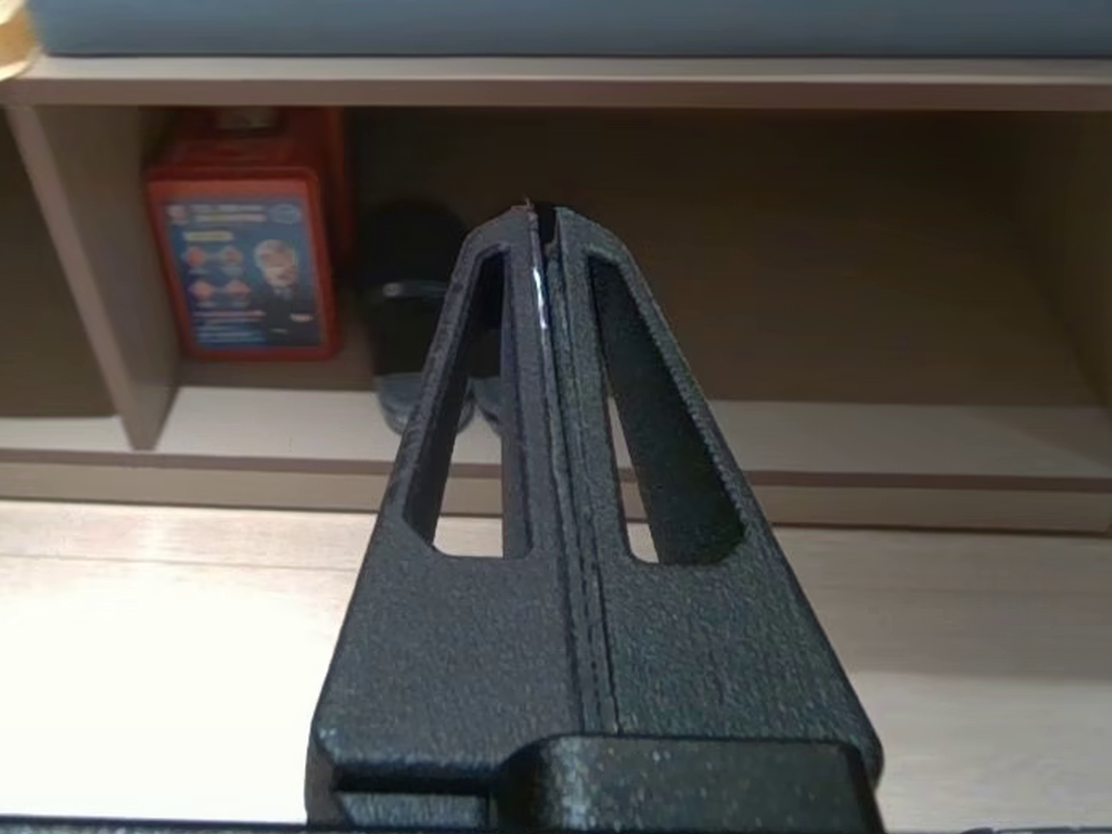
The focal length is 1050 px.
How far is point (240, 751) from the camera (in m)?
0.752
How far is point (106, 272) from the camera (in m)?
0.751
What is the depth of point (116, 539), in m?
0.886
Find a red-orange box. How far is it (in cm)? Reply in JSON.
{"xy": [235, 192], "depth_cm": 81.3}
